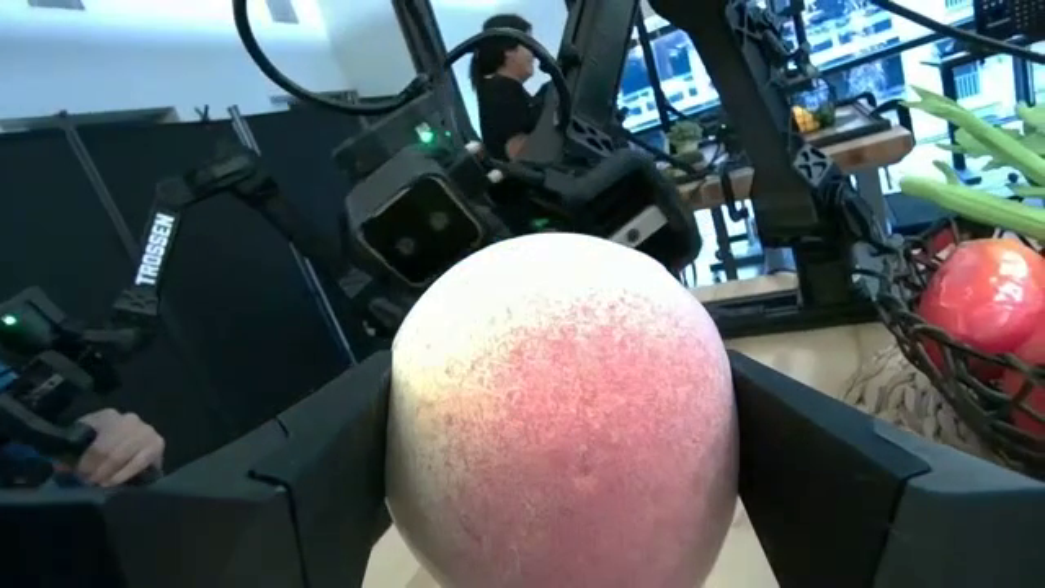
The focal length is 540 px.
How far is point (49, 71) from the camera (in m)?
2.383
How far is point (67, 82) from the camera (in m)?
2.430
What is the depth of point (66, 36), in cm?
244.4
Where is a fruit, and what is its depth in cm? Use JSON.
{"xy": [560, 479], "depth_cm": 8.0}
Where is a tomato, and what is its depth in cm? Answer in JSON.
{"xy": [982, 302], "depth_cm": 30.8}
